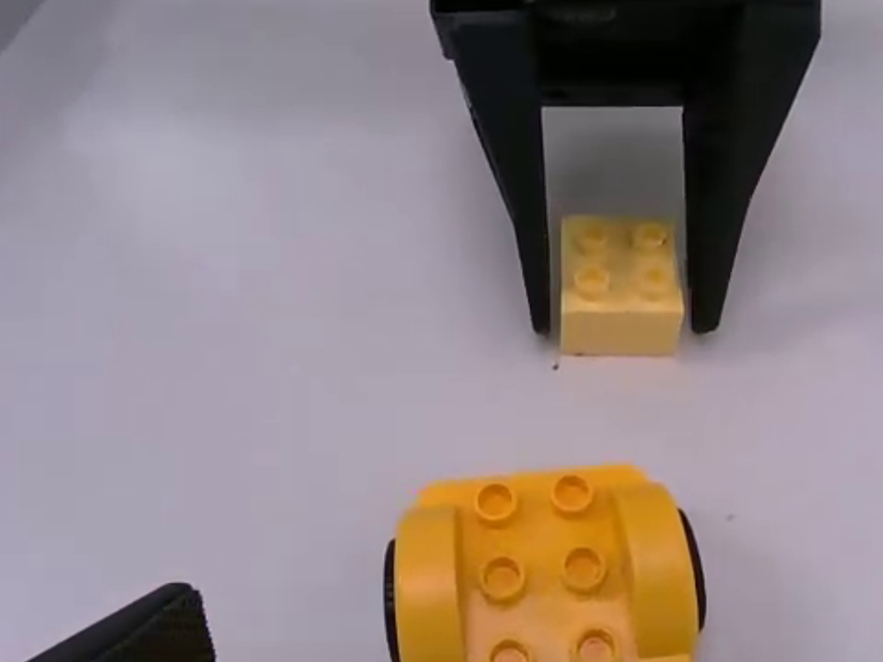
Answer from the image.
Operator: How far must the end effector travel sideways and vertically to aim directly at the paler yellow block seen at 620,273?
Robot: 18 millimeters to the right, 9 millimeters up
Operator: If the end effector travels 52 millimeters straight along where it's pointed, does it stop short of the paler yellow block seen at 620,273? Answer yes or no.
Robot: Yes
